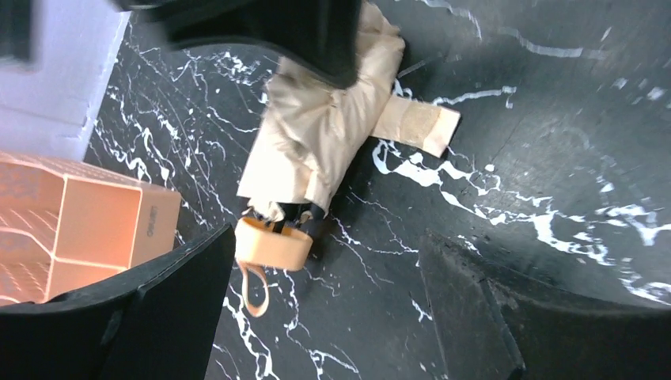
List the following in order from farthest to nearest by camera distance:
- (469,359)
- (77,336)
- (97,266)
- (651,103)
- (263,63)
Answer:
(97,266) → (263,63) → (651,103) → (469,359) → (77,336)

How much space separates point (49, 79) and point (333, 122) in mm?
532

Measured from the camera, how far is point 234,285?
0.303m

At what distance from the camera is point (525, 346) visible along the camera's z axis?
0.226 feet

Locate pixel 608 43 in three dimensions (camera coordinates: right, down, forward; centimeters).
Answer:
(13.2, -7.1, 16.0)

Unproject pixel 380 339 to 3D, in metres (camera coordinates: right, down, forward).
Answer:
(0.032, 0.092, 0.215)

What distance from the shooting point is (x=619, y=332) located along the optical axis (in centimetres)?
4.7

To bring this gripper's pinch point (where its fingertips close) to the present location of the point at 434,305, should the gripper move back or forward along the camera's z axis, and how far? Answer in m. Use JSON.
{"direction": "back", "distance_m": 0.022}

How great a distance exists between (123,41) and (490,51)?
21.01 inches

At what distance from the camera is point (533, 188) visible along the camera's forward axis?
0.567 feet

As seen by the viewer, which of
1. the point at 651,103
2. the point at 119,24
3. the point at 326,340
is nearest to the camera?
the point at 651,103

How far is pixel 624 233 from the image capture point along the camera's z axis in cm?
15.0

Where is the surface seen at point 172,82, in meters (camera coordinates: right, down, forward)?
(-0.188, -0.132, 0.406)

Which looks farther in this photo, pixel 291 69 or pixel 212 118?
pixel 212 118

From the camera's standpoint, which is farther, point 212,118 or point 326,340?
point 212,118

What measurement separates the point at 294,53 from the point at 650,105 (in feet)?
0.529

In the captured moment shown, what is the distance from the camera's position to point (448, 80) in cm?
20.5

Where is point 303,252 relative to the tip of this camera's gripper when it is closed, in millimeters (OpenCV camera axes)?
(-15, 22, 80)

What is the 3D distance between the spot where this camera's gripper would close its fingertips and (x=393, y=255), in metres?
0.082

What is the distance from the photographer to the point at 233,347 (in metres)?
0.296

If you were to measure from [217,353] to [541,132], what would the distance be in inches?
12.00

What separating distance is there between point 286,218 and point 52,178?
0.512 m

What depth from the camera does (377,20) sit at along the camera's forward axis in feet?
0.684

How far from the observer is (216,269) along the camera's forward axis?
129 mm

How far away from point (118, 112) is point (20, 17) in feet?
1.426

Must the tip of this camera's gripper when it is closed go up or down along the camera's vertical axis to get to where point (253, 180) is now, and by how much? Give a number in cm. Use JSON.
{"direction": "up", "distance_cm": 2.5}

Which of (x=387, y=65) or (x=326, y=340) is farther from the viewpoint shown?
(x=326, y=340)
